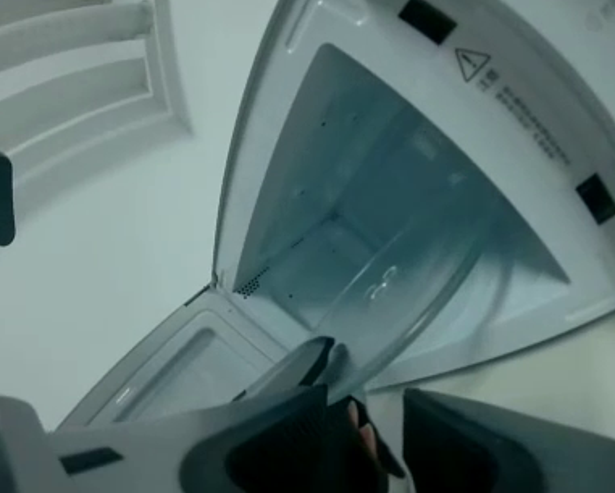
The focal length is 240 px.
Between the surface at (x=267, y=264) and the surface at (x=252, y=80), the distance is 23 centimeters.
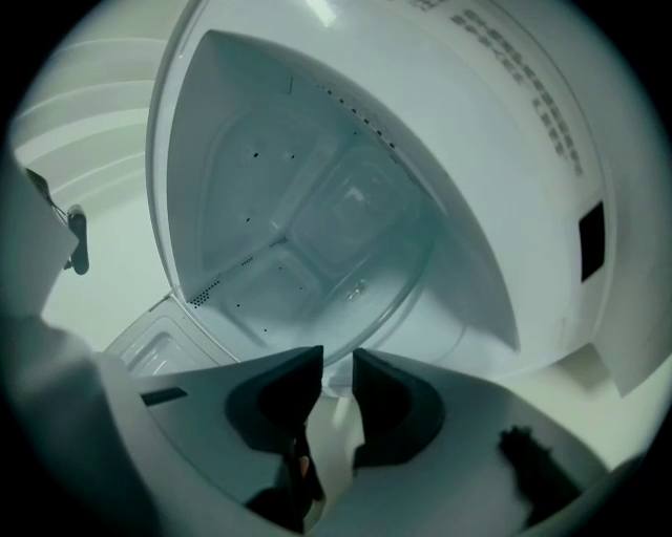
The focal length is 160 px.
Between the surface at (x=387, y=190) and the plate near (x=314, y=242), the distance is 18 centimeters.
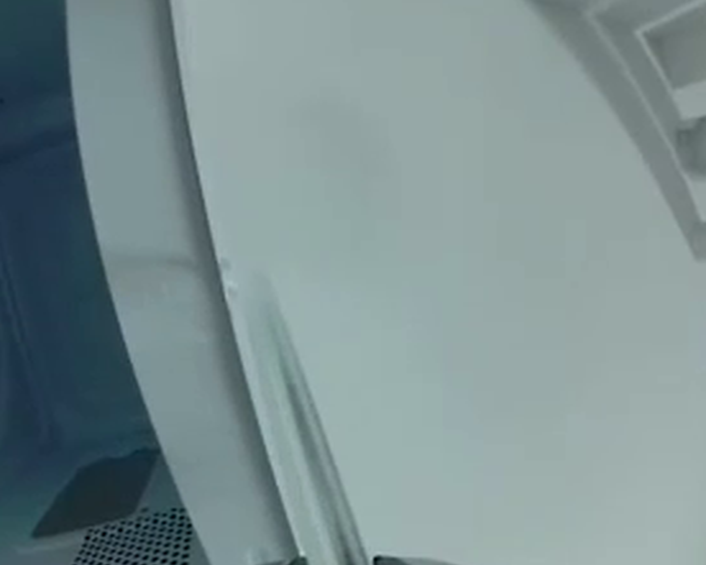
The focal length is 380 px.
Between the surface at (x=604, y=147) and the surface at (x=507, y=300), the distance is 37 centimeters.
